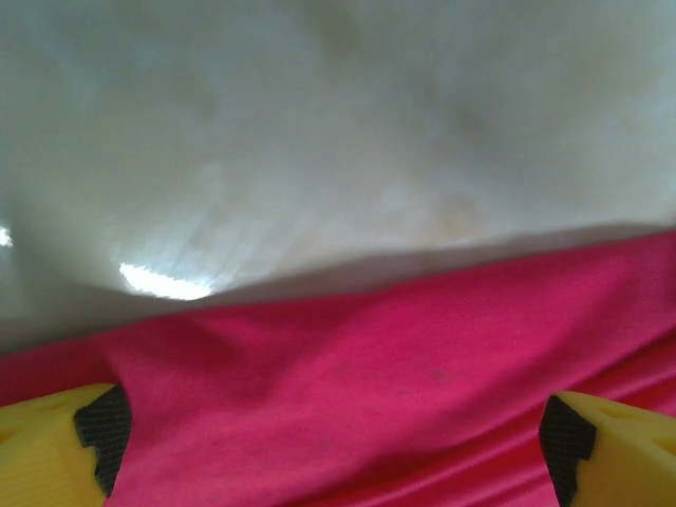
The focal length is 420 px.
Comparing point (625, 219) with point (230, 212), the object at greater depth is point (625, 219).
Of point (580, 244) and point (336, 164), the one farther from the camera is point (580, 244).
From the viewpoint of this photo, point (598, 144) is 10.8 centimeters away.
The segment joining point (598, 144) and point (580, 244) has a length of 3.1 centimeters.
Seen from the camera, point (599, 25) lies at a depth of 9.3 centimeters.
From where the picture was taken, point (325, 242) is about 10.2 centimeters away.
